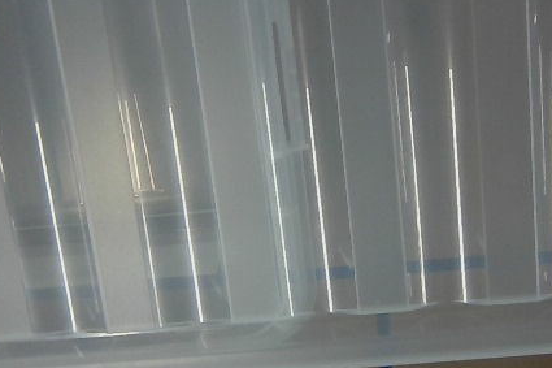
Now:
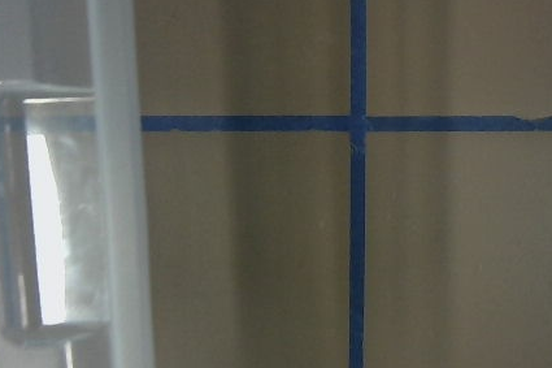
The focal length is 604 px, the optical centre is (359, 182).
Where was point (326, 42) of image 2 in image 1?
out of view
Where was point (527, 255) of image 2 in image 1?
out of view
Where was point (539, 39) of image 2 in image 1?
out of view
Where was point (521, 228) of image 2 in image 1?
out of view
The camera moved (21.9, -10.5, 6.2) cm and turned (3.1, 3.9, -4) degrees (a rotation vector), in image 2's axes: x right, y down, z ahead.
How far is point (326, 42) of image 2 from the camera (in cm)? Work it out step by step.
Same point in image 1: out of view, so can't triangulate
Depth by eye ≈ 37.6 cm
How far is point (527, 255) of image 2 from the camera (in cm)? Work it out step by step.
Same point in image 1: out of view, so can't triangulate
Depth by eye ≈ 40.4 cm
